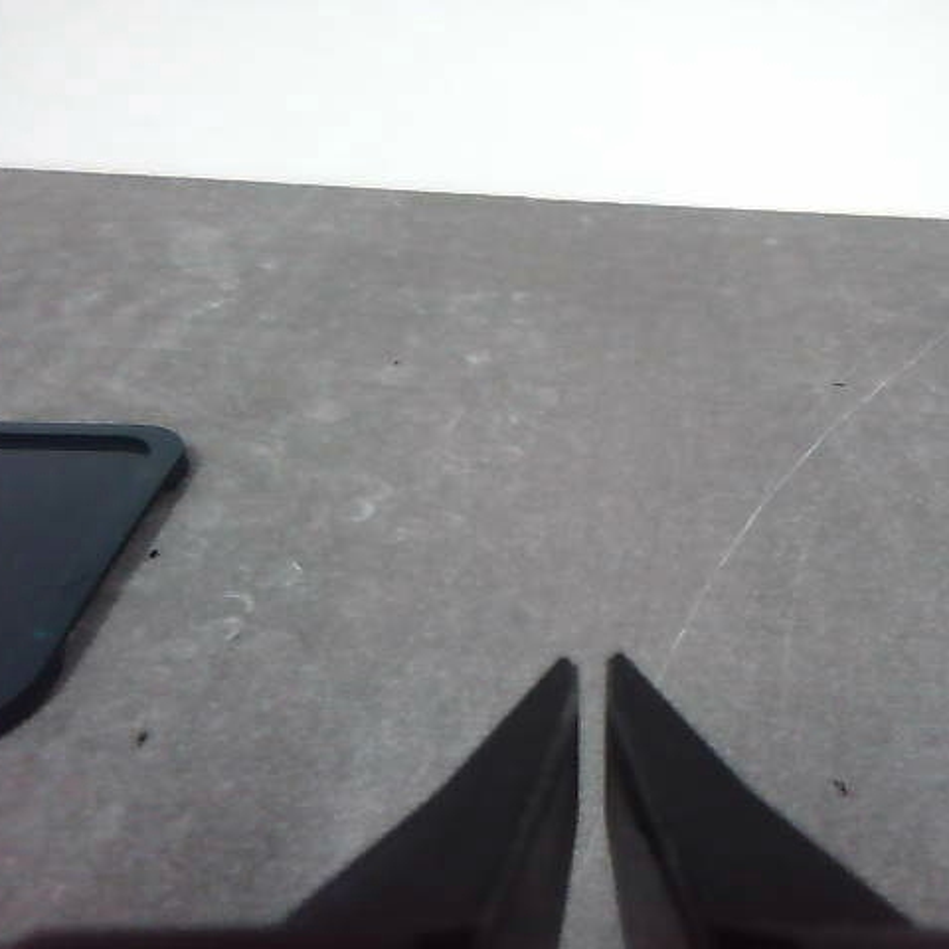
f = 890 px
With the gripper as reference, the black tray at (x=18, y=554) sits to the left.
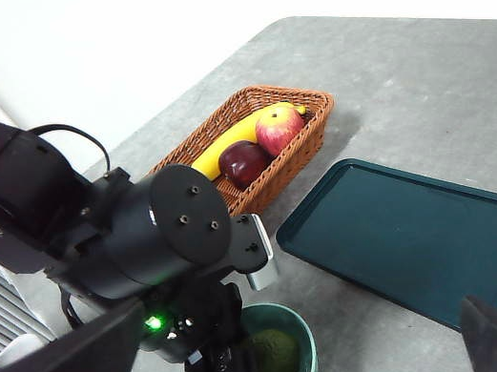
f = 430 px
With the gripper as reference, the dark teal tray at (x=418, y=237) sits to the right.
